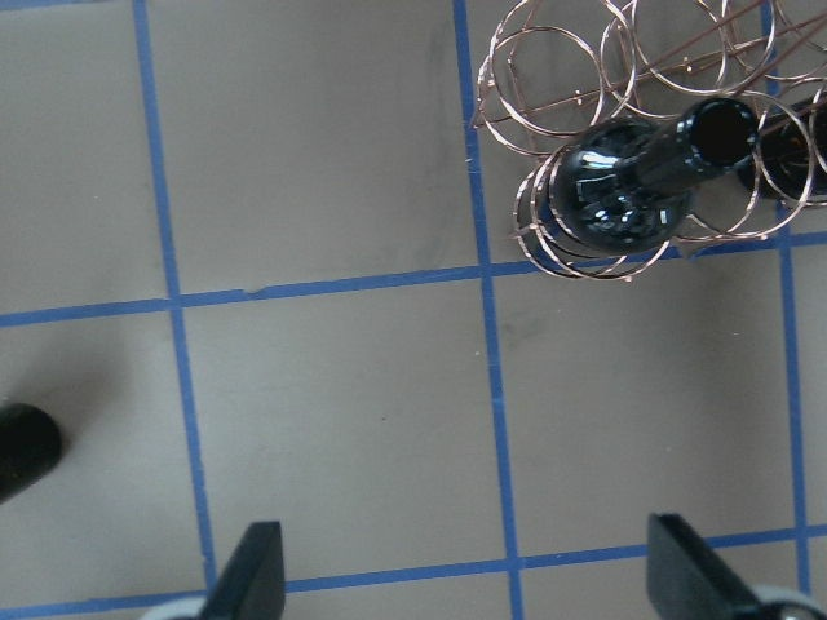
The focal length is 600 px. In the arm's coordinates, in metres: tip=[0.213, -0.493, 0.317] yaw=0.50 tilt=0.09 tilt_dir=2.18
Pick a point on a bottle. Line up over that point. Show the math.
Bottle: at (627, 177)
Spot straight below the gripper: (437, 383)
Error right in the image ≈ 0.088 m
Error up in the image ≈ 0.119 m
Image right, in the arm's axes = (cos(yaw), sin(yaw)) = (cos(0.50), sin(0.50)) = (0.878, 0.479)
Image up, in the arm's axes = (-sin(yaw), cos(yaw)) = (-0.479, 0.878)
Move = error right * image right + error up * image up = 0.088 * (0.878, 0.479) + 0.119 * (-0.479, 0.878) = (0.020, 0.147) m
Goal = tip + move = (0.213, -0.493) + (0.020, 0.147) = (0.233, -0.346) m
Distance to move = sqrt(0.020^2 + 0.147^2) = 0.148 m
Lined up already (within 0.02 m)? 0.148 >= 0.02, so no
